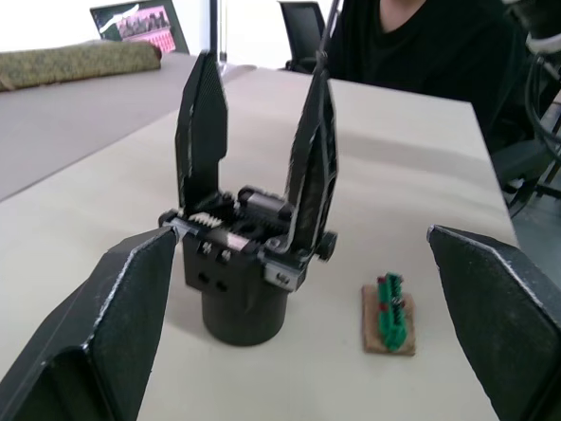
In the comparison between the spot at 119,405 and the spot at 448,243, the closer to the camera is the spot at 119,405.
Seen from the camera, the spot at 73,161 lies at a depth of thirty-six centimetres.
The distance from the camera to the spot at 188,238 is sixteen centimetres.
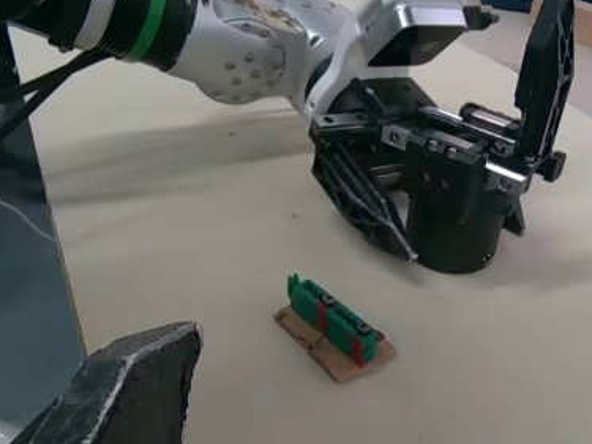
In the comparison between the spot at 264,291 and the spot at 344,78, the closer to the camera is the spot at 264,291.
Seen from the camera, the spot at 357,247 lies at a depth of thirty-one centimetres.
The distance from the camera to the spot at 419,109 is thirty centimetres.
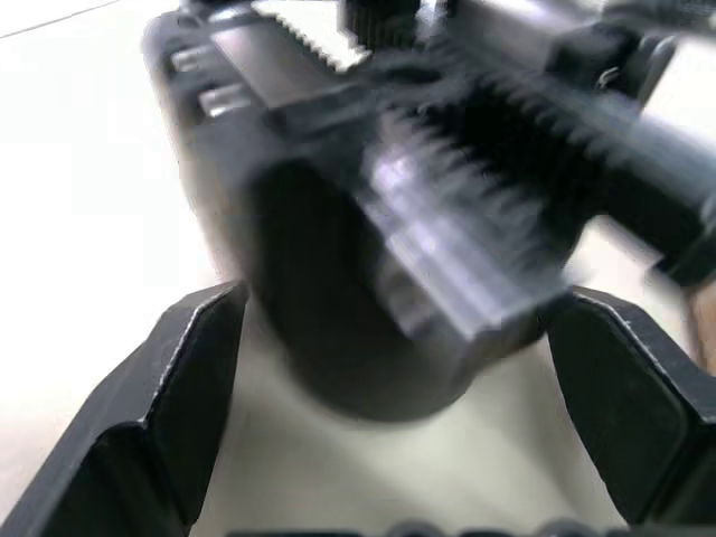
In the comparison between the spot at 99,220 and the spot at 669,357, the closer to the camera is the spot at 669,357.
Seen from the camera, the spot at 514,512 lies at a depth of eight centimetres.
The distance from the camera to the spot at 464,219 is five centimetres.
